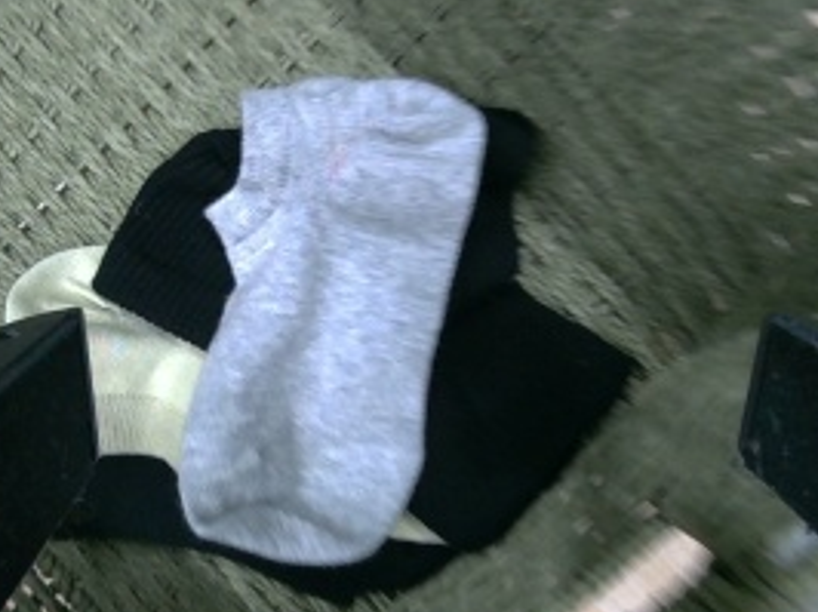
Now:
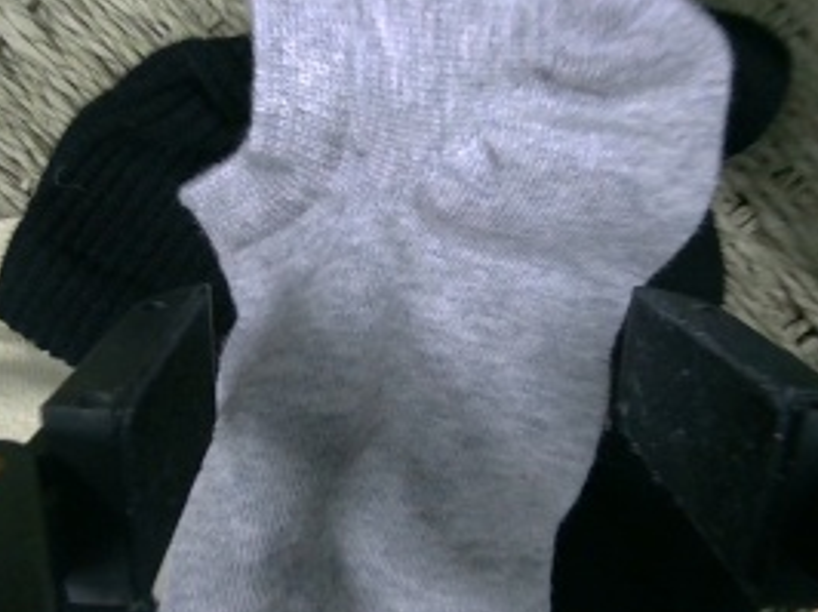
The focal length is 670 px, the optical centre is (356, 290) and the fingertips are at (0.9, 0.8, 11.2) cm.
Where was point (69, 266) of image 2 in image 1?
[140, 260]
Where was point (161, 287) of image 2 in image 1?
[193, 272]
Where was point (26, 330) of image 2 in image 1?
[113, 297]
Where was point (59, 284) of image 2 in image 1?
[134, 269]
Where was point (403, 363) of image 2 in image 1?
[327, 298]
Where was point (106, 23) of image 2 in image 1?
[166, 134]
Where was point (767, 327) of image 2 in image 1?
[570, 297]
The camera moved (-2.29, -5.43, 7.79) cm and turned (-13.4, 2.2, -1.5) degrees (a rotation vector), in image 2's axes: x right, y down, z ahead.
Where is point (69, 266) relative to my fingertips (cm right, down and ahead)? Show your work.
In image 1: (140, 260)
Lens distortion: small
Corrected for the turn = (140, 260) rotated by (13.4, -2.2, 1.5) degrees = (105, 90)
Disparity in y = 90 - 266 = -176 px
Pixels from centre = 90 - 290 = -200 px
Depth = (focal length × move down - pixels from centre × move ahead) / disparity = (670 × (-5.43) - (-200) × 7.79) / (-176) = (-3638.1 - (-1558)) / (-176) = -2080.1 / (-176) = 11.8 cm
Right of the camera = (x - centre x) × depth / focal length = (69 - 356) × 11.8 / 670 = -5.1 cm
Down from the camera = (y - centre y) × depth / focal length = (266 - 290) × 11.8 / 670 = -0.4 cm
Offset = (right, down, depth) - fingertips = (-5.1, -0.4, 11.8) - (0.9, 0.8, 11.2) = (-6.0, -1.2, 0.6) cm
Would closing now pinch that exact spot? no
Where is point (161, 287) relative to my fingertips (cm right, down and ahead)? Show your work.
In image 1: (193, 272)
Lens distortion: small
Corrected for the turn = (193, 272) rotated by (13.4, -2.2, 1.5) degrees = (162, 105)
Disparity in y = 105 - 287 = -182 px
Pixels from centre = 105 - 290 = -185 px
Depth = (focal length × move down - pixels from centre × move ahead) / disparity = (670 × (-5.43) - (-185) × 7.79) / (-182) = (-3638.1 - (-1441.15)) / (-182) = -2196.95 / (-182) = 12.1 cm
Right of the camera = (x - centre x) × depth / focal length = (161 - 356) × 12.1 / 670 = -3.5 cm
Down from the camera = (y - centre y) × depth / focal length = (287 - 290) × 12.1 / 670 = -0.1 cm
Offset = (right, down, depth) - fingertips = (-3.5, -0.1, 12.1) - (0.9, 0.8, 11.2) = (-4.4, -0.9, 0.9) cm
Would closing now pinch that exact spot? maybe
